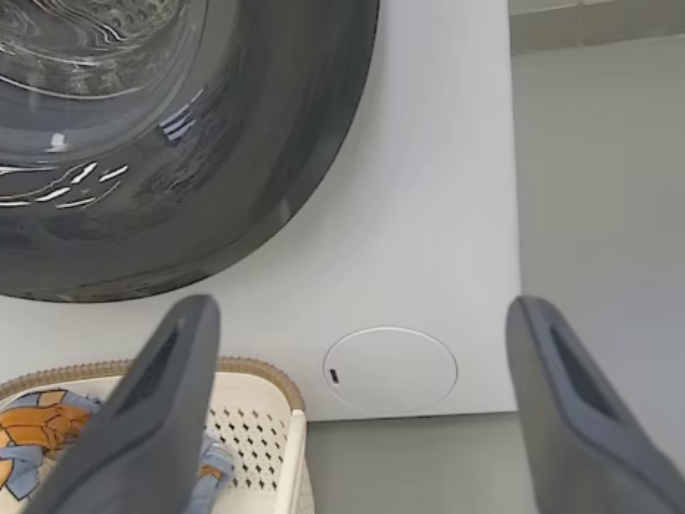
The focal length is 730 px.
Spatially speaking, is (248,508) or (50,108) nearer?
(50,108)

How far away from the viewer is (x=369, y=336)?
0.540 meters

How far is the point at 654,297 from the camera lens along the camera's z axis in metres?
0.671

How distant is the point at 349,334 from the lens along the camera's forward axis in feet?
1.770

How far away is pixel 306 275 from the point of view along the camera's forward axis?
19.91 inches

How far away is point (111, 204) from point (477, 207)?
0.226 m

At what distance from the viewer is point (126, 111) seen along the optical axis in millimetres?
454

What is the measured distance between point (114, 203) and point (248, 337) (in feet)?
0.519

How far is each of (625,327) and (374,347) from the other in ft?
0.820

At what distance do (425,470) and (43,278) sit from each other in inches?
12.52

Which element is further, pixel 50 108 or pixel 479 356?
pixel 479 356

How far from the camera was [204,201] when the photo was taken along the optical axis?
0.424m

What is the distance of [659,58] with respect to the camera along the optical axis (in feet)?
3.350

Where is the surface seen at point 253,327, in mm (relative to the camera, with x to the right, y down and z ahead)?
(-66, 51, 543)

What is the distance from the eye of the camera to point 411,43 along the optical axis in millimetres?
391

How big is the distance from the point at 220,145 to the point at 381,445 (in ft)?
1.020

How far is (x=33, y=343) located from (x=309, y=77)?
1.135 ft

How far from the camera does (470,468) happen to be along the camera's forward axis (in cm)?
57.2

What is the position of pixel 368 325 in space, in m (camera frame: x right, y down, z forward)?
(0.018, 0.049, 0.534)

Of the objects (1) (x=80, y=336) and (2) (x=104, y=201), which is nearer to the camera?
(2) (x=104, y=201)

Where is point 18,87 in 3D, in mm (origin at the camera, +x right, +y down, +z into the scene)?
(-215, -112, 472)
